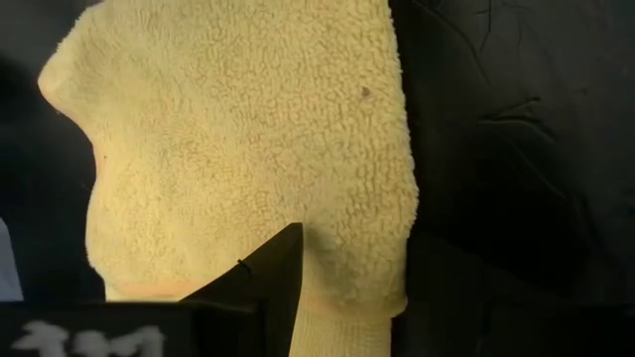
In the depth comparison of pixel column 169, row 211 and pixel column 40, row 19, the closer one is pixel column 169, row 211.
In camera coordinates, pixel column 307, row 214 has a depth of 10.4 cm.
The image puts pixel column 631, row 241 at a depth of 7.3 cm.
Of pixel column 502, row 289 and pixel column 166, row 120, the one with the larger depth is pixel column 166, row 120.
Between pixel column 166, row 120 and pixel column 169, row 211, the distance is 3.9 cm.
